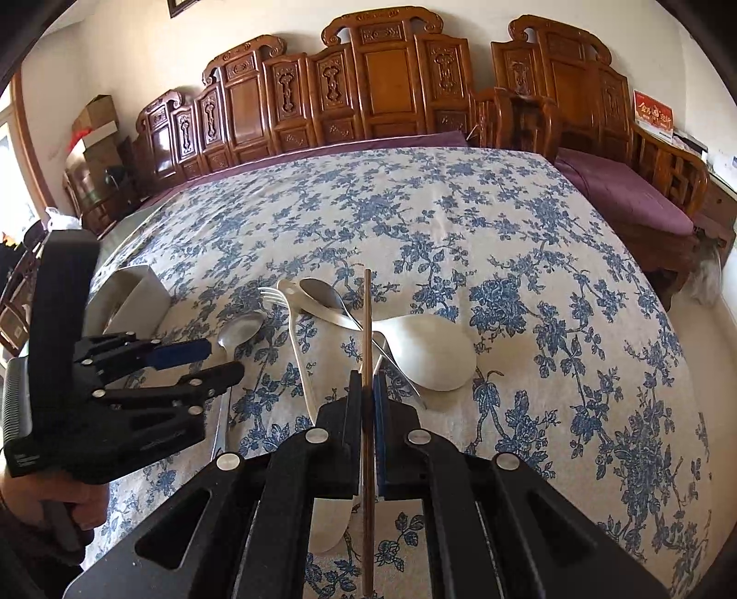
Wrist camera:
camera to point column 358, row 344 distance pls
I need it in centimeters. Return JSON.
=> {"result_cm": 20.6}
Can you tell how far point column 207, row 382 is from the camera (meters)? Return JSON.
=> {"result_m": 0.152}
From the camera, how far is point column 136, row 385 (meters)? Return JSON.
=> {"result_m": 0.206}
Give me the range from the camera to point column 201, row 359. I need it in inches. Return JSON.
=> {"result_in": 7.9}
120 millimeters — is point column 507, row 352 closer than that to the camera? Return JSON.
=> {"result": false}
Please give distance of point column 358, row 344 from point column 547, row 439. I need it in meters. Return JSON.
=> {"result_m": 0.146}
